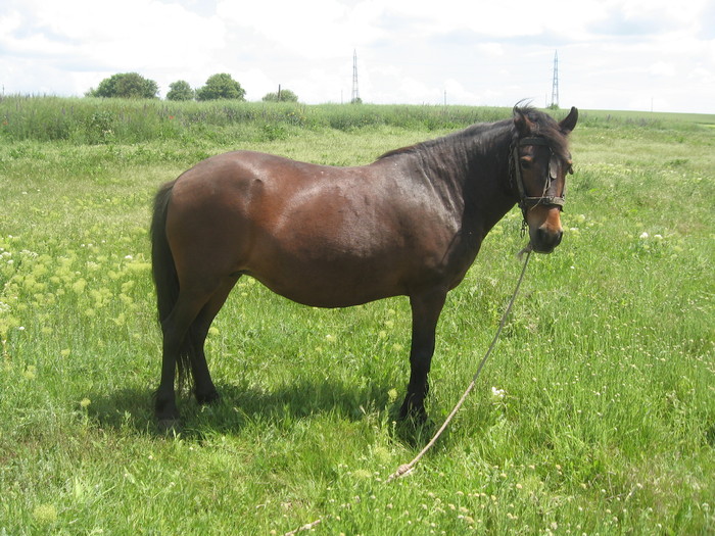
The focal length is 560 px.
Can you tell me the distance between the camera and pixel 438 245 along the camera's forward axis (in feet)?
12.8

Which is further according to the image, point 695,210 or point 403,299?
point 695,210

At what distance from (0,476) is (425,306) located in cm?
277

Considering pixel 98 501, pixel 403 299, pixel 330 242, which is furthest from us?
pixel 403 299

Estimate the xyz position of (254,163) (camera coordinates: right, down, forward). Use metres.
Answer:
(-0.73, -0.74, 3.96)

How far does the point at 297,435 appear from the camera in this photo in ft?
12.5

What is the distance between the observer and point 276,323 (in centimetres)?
550

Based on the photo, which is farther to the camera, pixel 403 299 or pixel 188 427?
pixel 403 299

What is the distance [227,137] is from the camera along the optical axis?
22.3 meters

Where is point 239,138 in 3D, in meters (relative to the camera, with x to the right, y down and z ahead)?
(-4.84, -5.32, 22.84)

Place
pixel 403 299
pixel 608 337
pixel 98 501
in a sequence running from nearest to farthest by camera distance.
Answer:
pixel 98 501 → pixel 608 337 → pixel 403 299

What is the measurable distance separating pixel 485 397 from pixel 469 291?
2.09 metres

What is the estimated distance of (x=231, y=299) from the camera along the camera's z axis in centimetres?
607

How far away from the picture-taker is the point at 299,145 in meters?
22.5

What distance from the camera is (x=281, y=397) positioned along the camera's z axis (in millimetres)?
4324

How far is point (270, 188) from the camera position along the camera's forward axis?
3865 mm

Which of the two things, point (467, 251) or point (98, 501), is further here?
point (467, 251)

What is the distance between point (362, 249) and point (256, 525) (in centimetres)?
183

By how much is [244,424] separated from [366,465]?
3.44ft

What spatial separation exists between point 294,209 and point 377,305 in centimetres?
242

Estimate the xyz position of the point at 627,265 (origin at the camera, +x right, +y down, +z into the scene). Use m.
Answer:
(3.48, -0.03, 7.17)

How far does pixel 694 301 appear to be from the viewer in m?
5.88

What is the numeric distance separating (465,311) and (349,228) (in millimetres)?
2452
